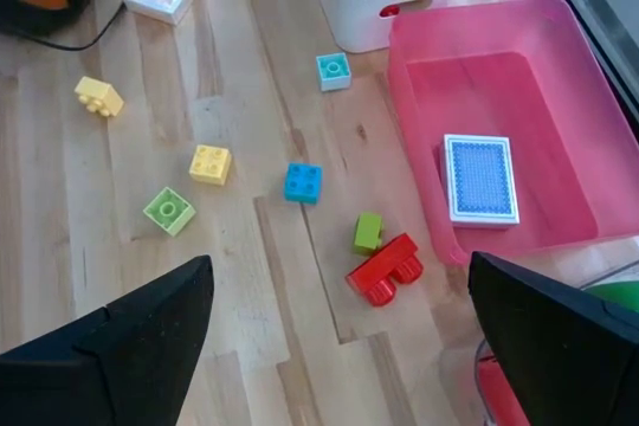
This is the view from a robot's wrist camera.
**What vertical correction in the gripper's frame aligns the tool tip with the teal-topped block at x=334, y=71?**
Up: 4.9 cm

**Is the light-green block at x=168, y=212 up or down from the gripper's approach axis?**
Down

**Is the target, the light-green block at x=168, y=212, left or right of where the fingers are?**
Left

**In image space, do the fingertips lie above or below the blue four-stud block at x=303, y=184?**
Below

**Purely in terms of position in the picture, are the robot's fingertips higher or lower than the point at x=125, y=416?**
Higher

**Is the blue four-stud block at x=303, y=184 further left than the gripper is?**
Yep

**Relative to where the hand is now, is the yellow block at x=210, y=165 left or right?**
Left

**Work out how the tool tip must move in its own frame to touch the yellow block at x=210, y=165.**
Left: 11.1 cm; down: 3.5 cm; forward: 26.6 cm

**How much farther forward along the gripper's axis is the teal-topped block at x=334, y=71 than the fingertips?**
~34.2 cm

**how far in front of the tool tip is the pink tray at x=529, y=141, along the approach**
~31.0 cm

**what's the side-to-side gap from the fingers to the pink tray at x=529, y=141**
Right: 21.7 cm

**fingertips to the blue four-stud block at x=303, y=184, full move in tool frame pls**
Left: 2.1 cm; down: 5.0 cm; forward: 25.4 cm

